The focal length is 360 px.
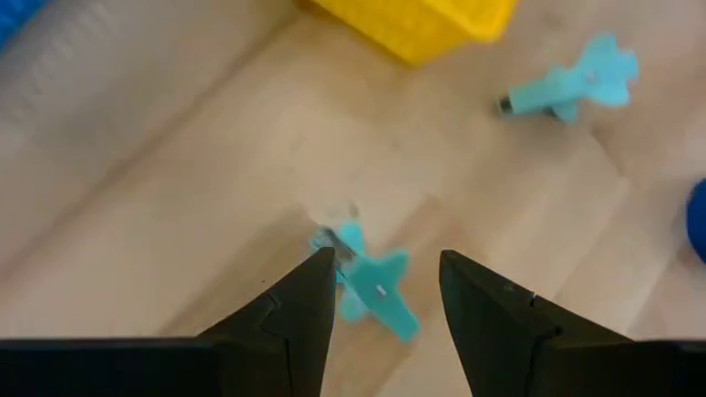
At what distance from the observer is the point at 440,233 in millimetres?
178

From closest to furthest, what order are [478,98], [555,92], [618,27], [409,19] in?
[409,19] < [555,92] < [478,98] < [618,27]

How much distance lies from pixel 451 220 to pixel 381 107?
0.066m

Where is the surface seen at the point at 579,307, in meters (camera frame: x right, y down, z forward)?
(0.124, 0.059, 0.197)

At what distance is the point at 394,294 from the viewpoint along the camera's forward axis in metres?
0.161

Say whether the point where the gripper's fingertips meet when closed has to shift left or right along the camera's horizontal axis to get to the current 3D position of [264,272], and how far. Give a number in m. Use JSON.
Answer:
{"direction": "left", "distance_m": 0.050}

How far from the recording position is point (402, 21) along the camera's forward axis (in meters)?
0.137

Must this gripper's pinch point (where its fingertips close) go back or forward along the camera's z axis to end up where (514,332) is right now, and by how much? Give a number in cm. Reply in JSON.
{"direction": "back", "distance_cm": 4.5}

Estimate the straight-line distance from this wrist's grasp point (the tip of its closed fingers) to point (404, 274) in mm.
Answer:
64

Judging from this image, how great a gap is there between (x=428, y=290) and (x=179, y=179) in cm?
12.4

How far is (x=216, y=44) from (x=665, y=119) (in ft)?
0.861

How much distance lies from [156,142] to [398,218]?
0.367ft

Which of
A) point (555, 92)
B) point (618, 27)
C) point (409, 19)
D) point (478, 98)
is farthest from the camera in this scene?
point (618, 27)

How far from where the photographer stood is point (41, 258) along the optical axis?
0.136m

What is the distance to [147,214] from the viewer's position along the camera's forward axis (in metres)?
0.145

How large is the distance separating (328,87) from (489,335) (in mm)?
130

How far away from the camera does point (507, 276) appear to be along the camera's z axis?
0.611 feet

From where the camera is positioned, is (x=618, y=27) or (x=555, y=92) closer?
(x=555, y=92)

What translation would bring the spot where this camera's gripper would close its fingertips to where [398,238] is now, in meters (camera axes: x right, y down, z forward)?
(0.010, -0.001, 0.063)

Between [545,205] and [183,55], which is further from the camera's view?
[545,205]

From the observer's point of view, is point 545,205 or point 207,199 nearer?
point 207,199

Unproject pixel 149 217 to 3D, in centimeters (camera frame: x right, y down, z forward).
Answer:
(-8.5, 0.7, 14.6)

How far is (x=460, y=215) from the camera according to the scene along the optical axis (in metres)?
0.181

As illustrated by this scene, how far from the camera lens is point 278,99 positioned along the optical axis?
16.1 centimetres

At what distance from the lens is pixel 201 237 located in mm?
150

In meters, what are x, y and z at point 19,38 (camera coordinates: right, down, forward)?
(-0.131, -0.063, 0.138)

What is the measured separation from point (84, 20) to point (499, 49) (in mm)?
194
